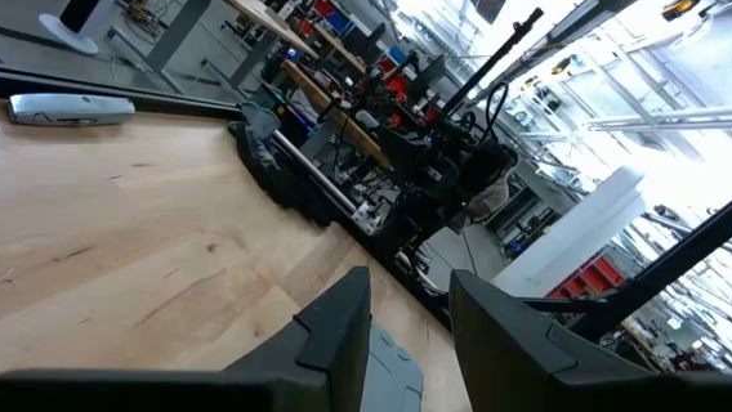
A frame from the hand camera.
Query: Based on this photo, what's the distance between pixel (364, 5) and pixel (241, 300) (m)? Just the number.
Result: 4.38
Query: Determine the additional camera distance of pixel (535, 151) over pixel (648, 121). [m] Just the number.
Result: 0.78
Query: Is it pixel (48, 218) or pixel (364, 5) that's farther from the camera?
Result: pixel (364, 5)
